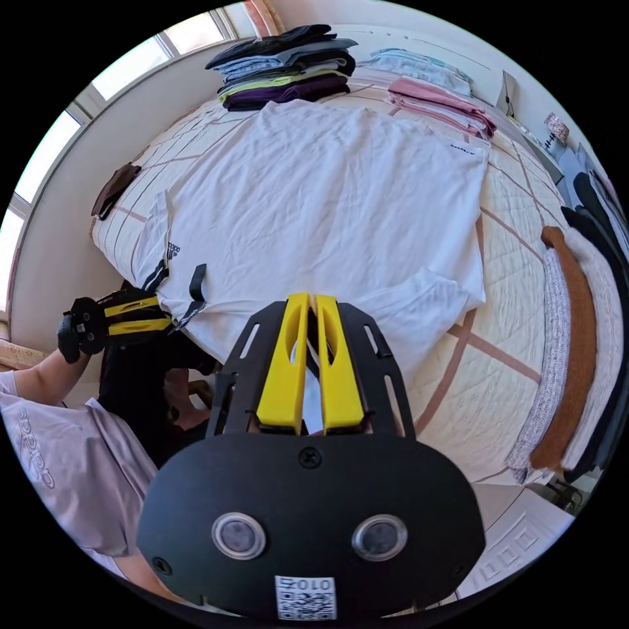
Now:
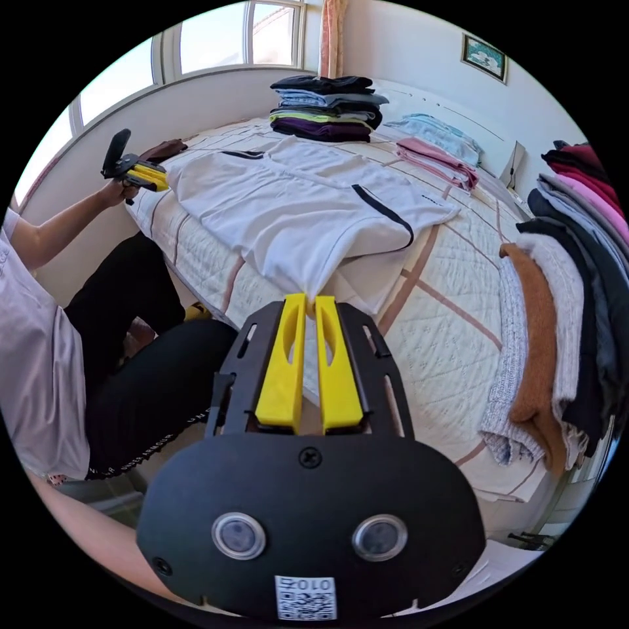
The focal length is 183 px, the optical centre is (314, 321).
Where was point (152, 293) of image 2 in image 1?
[170, 346]
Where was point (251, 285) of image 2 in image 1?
hidden
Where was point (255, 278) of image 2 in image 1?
hidden
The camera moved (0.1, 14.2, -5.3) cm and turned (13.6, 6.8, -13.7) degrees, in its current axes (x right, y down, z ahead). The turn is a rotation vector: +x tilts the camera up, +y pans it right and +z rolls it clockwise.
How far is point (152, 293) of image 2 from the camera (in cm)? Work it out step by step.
Same point in image 1: (170, 346)
Lens distortion: too large to triangulate
Depth by eye ~ 41.6 cm
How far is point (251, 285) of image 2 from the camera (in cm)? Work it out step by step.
Same point in image 1: hidden, so can't triangulate
Depth by eye ~ 22.7 cm
